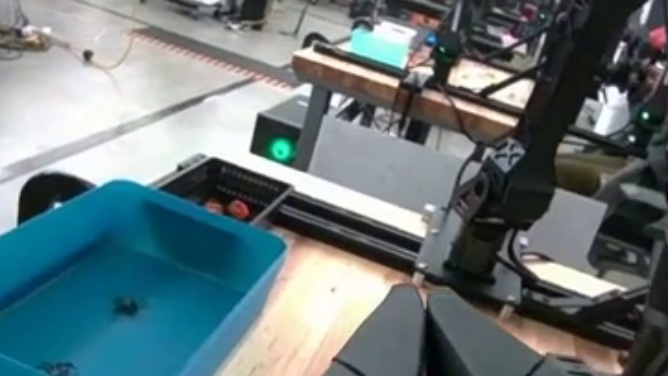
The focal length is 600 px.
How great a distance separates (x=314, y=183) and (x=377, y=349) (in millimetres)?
774

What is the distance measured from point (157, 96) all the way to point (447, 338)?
3832mm

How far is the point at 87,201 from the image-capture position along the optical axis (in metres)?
0.554

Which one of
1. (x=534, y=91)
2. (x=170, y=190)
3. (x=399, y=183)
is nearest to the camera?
(x=534, y=91)

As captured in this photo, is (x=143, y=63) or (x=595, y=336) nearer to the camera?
(x=595, y=336)

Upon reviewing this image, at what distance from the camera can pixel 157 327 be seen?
508 millimetres

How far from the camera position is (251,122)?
3720 millimetres

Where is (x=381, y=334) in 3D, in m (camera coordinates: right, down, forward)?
(0.006, 0.020, 0.080)

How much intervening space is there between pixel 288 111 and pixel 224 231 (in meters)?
1.828

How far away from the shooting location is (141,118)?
3336mm

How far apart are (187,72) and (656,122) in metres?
3.340

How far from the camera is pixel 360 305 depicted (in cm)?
61.5

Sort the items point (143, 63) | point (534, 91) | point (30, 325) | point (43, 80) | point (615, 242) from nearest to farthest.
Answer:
point (30, 325) → point (534, 91) → point (615, 242) → point (43, 80) → point (143, 63)

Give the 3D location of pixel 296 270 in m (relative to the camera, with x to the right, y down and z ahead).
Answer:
(-0.040, 0.089, 0.646)

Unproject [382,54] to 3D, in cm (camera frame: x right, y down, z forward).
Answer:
(15.7, -42.1, 190.0)

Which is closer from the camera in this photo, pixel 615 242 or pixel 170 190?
pixel 170 190

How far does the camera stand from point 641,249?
181.8 cm

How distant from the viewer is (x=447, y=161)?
159.7 centimetres

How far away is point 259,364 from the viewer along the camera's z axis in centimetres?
49.8

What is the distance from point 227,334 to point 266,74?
4360 mm

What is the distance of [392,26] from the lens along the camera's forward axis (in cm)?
221.6

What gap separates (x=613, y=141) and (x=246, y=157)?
49.47 inches

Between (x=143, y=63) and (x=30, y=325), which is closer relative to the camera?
(x=30, y=325)
